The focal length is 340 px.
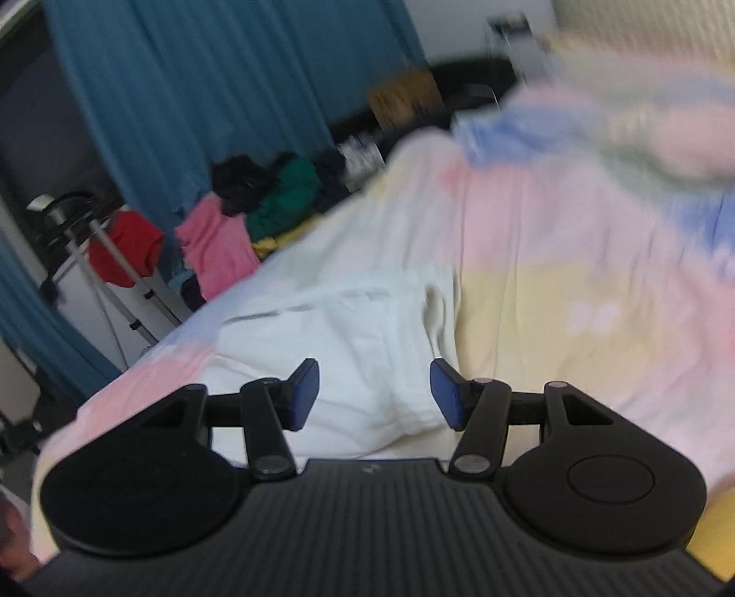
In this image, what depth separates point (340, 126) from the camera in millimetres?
1454

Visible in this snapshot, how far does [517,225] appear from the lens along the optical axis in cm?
44.9

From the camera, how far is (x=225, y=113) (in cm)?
125.7

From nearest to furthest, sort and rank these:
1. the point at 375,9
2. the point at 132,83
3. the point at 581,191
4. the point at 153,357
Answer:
the point at 581,191 → the point at 153,357 → the point at 132,83 → the point at 375,9

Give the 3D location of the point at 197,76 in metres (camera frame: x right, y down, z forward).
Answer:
(-0.769, -0.916, 1.123)

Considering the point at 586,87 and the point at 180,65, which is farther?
the point at 180,65

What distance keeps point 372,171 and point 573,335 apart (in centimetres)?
98.6

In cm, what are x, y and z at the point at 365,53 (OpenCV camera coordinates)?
(-4.6, -111.2, 134.1)

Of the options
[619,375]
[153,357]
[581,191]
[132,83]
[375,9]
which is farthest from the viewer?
[375,9]

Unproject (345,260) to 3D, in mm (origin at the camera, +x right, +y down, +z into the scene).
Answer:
(-46, -43, 521)

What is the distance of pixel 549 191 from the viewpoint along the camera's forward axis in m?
0.467

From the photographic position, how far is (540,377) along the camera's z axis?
0.982ft

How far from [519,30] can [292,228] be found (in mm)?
1135

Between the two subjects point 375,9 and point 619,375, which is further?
point 375,9

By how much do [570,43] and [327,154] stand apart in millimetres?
909

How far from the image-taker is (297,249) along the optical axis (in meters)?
0.601

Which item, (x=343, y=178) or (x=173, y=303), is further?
(x=173, y=303)

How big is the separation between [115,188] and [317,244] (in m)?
1.375

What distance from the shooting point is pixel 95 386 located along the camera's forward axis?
144.5 cm

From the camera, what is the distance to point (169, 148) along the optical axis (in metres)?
1.205

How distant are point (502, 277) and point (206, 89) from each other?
57.22 inches

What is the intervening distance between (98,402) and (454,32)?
179.3cm

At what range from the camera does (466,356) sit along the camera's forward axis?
35.1 cm
